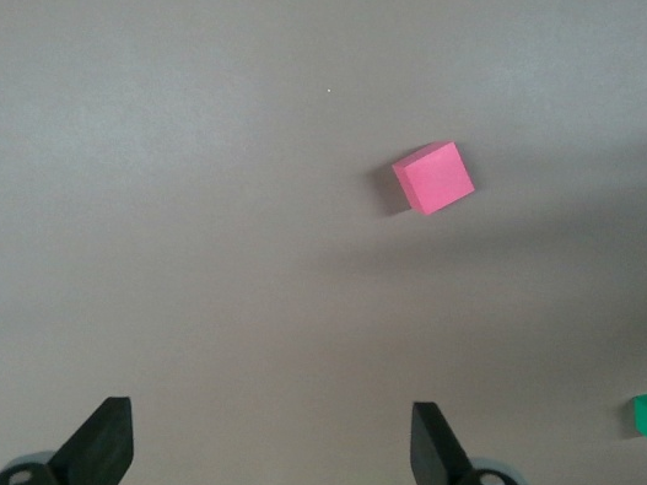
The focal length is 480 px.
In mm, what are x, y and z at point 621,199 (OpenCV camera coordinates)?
(366, -53, 599)

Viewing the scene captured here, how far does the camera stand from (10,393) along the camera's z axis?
599 millimetres

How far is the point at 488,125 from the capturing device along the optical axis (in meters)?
0.569

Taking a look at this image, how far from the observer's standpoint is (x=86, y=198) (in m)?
0.555

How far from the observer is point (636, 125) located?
581 millimetres

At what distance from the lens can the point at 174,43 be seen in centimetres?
52.8

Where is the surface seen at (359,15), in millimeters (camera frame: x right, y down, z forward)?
(39, -254, 535)

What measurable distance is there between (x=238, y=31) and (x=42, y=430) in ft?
1.867

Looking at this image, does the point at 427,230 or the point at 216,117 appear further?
the point at 427,230

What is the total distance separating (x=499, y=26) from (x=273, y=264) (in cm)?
37.9

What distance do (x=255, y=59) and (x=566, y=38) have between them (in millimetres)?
356

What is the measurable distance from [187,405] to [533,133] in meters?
0.552

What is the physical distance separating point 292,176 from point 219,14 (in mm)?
197

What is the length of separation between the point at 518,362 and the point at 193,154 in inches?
19.42

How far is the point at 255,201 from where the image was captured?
56.9 cm

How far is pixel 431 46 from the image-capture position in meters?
0.547

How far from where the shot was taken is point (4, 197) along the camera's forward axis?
0.548m

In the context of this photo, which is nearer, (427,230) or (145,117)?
(145,117)

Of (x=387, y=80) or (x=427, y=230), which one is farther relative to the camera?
(x=427, y=230)

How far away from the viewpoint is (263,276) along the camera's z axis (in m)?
0.589

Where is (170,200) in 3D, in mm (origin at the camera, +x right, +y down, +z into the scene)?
(-184, -50, 562)
